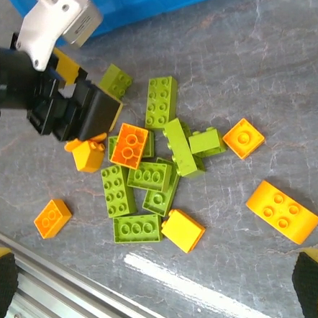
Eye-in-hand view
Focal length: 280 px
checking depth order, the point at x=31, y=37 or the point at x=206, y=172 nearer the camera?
The point at x=31, y=37.
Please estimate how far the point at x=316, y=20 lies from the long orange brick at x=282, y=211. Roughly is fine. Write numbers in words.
Twenty centimetres.
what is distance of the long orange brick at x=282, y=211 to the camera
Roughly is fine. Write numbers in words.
Twenty-seven centimetres.
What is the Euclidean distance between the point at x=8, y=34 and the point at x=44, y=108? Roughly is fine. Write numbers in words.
Thirty-eight centimetres.
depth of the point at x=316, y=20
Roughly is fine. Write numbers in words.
Twenty-nine centimetres.
